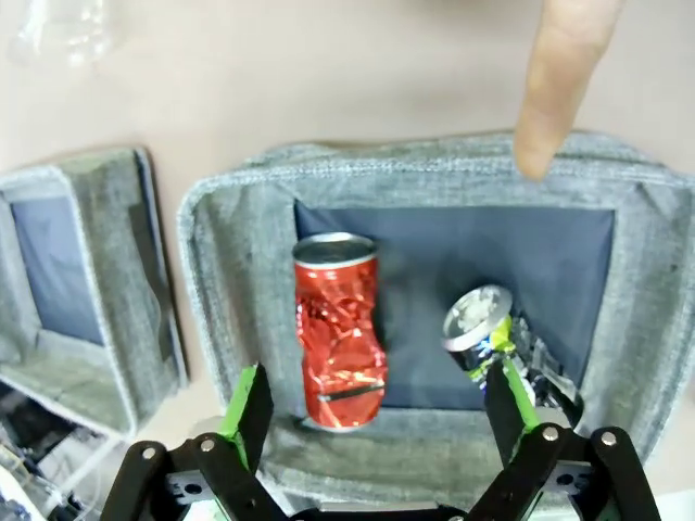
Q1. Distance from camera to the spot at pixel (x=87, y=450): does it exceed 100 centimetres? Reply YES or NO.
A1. YES

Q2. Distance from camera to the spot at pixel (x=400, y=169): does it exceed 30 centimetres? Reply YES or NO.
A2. NO

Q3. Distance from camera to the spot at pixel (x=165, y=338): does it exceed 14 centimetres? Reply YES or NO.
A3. YES

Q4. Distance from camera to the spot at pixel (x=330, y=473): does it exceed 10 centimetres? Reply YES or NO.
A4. YES

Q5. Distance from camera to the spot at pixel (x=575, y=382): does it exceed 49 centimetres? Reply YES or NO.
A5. NO

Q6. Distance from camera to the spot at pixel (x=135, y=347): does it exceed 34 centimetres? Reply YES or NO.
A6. NO

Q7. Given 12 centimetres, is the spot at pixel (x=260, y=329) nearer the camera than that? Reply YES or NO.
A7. NO

